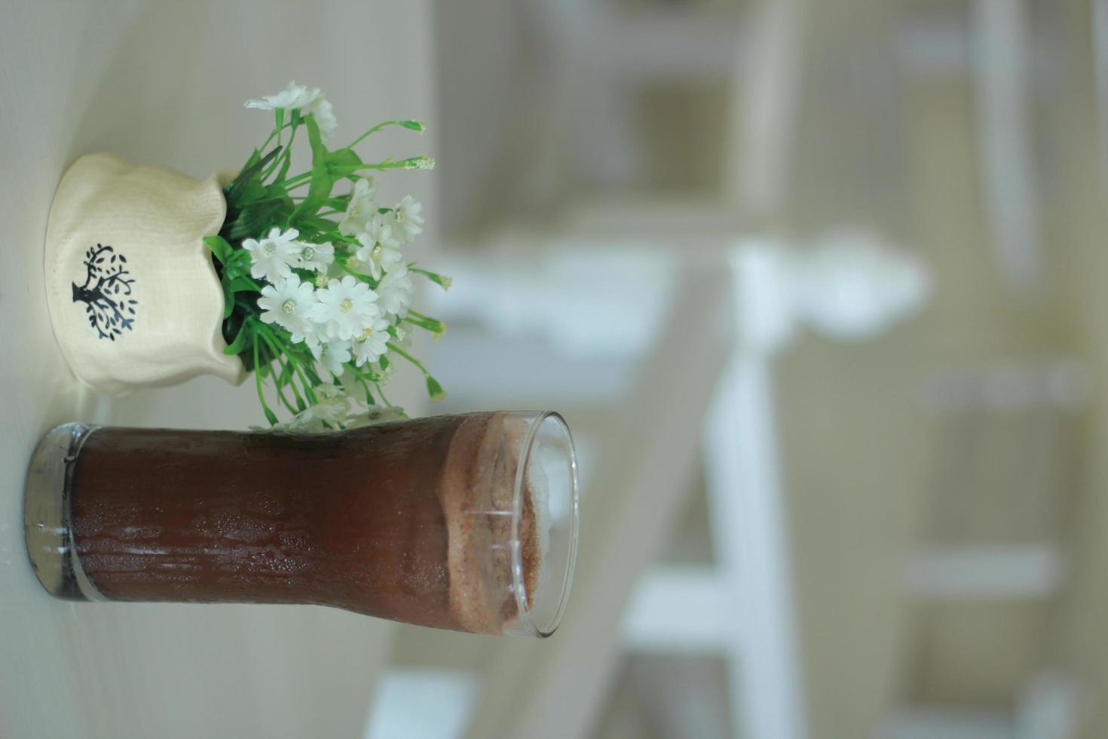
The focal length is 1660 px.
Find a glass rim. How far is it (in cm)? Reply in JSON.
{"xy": [518, 517], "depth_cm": 46.5}
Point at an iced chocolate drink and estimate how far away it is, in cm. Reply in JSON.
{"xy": [318, 519], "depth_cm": 48.3}
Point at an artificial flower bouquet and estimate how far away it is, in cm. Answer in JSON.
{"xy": [320, 271], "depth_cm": 47.7}
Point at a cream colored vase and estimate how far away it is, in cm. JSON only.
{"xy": [136, 276], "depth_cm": 50.0}
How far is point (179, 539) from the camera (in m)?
0.490
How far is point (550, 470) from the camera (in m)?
0.488
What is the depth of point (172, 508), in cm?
49.1
